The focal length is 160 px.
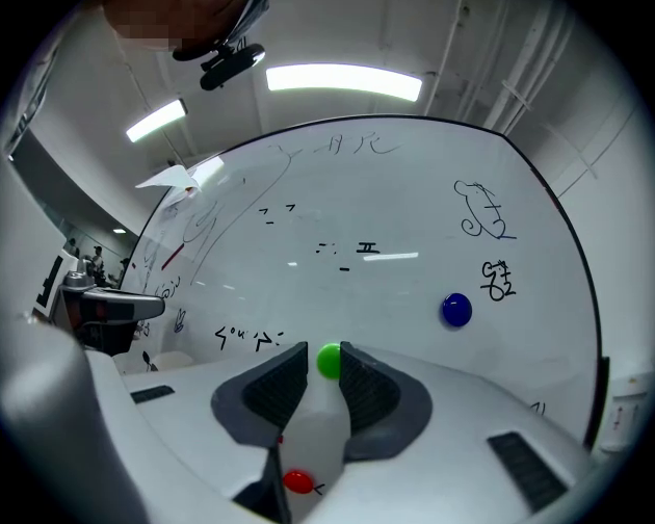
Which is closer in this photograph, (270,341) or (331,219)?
(270,341)

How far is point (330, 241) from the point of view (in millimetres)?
175

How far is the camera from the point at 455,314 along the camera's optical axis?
110 millimetres

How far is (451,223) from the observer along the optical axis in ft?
0.50

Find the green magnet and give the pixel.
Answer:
(329, 361)

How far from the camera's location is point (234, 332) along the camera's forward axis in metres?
0.15

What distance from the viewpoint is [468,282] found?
0.12 metres

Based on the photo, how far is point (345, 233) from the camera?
0.574 ft

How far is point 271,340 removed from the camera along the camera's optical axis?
0.461 feet

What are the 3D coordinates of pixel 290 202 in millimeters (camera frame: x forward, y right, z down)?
(218, -54, -87)

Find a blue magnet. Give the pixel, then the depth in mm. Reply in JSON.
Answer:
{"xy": [456, 309], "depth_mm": 111}

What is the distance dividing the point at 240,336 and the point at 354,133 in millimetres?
408

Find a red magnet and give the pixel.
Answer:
(296, 479)

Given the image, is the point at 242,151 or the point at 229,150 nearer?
the point at 242,151

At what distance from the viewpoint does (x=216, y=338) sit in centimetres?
15.2

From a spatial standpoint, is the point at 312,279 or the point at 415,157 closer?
the point at 312,279

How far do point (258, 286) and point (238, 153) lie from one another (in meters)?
0.44

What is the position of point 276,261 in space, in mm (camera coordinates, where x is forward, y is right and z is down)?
(179, -60, -1)

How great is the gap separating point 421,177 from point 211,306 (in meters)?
0.34

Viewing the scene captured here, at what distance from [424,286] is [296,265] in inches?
5.19
